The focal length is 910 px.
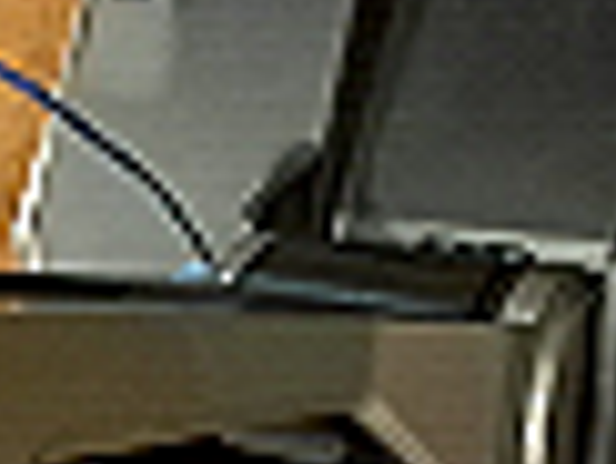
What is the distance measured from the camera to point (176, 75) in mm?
608

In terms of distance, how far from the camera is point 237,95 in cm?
57.4

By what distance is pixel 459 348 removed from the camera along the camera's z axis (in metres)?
0.32

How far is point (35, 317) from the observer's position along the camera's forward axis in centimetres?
19.0

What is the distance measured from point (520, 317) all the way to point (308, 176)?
204 millimetres

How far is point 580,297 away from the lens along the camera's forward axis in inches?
14.19

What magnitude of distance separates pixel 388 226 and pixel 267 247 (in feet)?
0.28

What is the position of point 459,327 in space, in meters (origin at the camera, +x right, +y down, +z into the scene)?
(0.053, 0.034, 0.318)

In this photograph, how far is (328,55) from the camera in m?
0.54

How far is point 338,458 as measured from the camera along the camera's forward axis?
0.31m

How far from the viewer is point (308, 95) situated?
542 mm

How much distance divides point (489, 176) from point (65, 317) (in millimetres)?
331

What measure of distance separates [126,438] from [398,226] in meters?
0.33

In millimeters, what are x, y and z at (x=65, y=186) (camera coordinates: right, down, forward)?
(-152, -30, 642)

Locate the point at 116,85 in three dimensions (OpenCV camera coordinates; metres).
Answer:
(-0.121, -0.096, 0.638)

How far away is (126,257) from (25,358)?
41.0 centimetres

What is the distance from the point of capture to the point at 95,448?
20.2 centimetres
